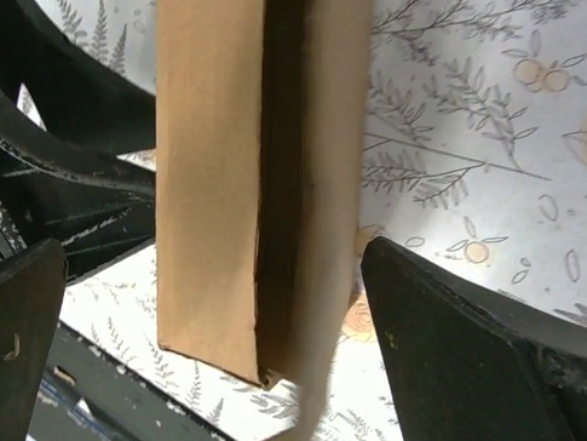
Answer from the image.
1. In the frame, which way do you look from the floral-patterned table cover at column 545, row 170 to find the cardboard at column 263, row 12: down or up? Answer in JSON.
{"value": "up"}
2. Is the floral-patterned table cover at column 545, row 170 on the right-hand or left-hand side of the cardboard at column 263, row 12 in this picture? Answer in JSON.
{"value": "right"}
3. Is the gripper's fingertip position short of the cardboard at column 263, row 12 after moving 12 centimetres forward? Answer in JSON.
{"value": false}
